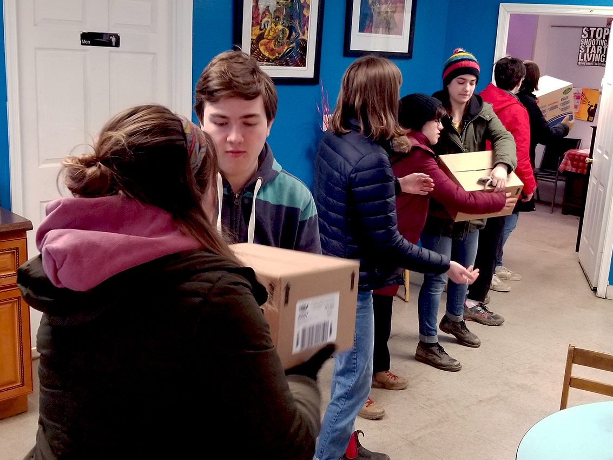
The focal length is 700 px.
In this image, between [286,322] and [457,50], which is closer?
[286,322]

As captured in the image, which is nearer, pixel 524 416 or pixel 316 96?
pixel 524 416

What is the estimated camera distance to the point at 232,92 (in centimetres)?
169

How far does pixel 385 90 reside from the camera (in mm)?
2573

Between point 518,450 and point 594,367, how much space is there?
70 cm

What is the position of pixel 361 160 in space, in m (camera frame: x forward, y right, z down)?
(2.50, 0.20, -0.25)

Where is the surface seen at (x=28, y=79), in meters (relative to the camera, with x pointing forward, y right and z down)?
(3.39, -1.34, -0.72)

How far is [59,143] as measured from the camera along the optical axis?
3590 mm

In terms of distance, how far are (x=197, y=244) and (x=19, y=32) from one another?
2720mm

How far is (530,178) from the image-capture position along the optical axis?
454 cm

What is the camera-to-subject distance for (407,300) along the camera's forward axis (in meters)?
4.99

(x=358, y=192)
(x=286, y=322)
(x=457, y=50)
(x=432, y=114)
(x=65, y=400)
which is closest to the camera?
(x=65, y=400)

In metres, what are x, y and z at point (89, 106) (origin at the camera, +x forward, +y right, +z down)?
(3.64, -1.12, -0.64)

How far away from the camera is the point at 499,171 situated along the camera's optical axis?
136 inches

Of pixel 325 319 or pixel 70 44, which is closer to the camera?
pixel 325 319

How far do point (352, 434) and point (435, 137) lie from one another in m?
1.30

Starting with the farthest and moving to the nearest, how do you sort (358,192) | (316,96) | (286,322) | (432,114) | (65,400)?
(316,96) > (432,114) > (358,192) > (286,322) > (65,400)

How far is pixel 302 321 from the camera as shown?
1336 millimetres

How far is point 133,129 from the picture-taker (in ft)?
3.43

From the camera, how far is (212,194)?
1.19 meters

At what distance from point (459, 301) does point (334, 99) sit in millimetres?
1622

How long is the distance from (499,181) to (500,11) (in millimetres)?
2439

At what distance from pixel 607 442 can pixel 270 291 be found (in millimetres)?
1077
